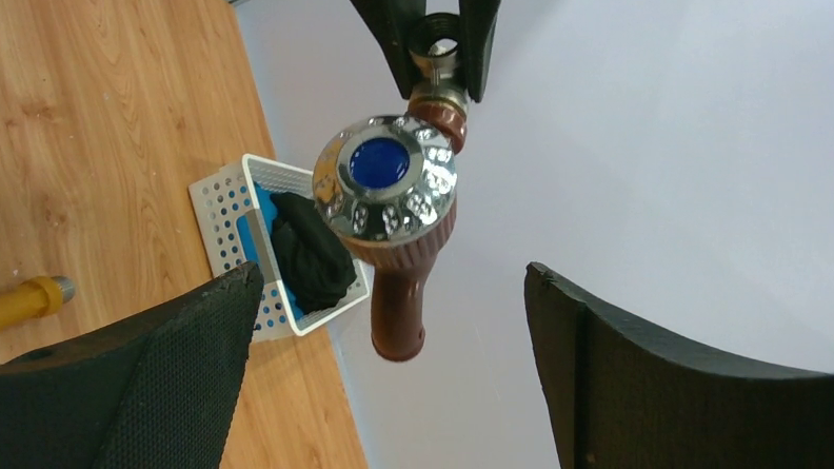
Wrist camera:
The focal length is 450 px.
(1) what sideways direction should the white basket seen at x=221, y=194 move in to be centred in the image horizontally?
Solution: right
(2) The brass-yellow faucet seen at x=36, y=299 is staying where it is; to get the white basket seen at x=221, y=194 there, must it go farther from the camera or closer to it?
Solution: closer
(3) Judging by the photo, is the brass-yellow faucet seen at x=36, y=299 more to the left or more to the right than the white basket seen at x=221, y=194?
Solution: left
(4) Which vertical direction in the frame gets the brass-yellow faucet seen at x=36, y=299 over to the white basket seen at x=221, y=194?
Solution: up
